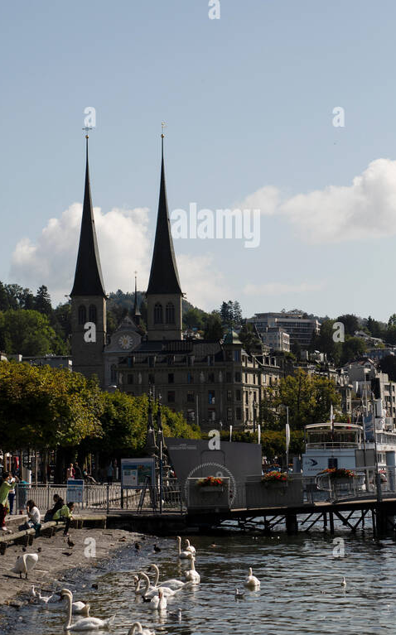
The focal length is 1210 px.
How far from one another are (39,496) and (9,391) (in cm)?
589

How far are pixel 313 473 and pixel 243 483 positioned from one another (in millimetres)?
16885

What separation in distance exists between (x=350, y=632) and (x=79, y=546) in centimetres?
2226

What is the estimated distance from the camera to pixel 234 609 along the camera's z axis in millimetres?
34290

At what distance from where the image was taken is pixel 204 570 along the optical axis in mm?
44483

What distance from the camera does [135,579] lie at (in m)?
39.9

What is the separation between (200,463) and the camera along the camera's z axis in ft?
203

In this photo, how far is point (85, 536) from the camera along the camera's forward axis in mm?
53774

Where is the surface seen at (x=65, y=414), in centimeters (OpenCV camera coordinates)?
(-745, 543, 6817)

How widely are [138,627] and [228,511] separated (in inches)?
1193

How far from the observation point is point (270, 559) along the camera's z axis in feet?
161

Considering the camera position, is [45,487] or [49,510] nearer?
[49,510]

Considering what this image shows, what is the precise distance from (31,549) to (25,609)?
10.5m

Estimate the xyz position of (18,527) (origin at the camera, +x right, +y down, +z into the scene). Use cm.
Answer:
(-689, 809, 4697)

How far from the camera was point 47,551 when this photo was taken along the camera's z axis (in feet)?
151

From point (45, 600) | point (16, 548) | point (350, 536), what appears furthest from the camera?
point (350, 536)

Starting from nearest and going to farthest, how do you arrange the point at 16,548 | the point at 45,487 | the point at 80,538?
the point at 16,548, the point at 80,538, the point at 45,487

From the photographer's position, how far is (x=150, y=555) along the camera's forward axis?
49949 mm

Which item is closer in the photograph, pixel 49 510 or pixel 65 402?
pixel 49 510

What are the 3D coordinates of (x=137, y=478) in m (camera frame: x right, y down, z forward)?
(-3.49, 9.23, 69.97)

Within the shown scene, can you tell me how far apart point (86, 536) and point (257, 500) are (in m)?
9.83

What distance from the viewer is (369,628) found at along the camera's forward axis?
101 feet

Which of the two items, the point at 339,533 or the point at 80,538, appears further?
the point at 339,533
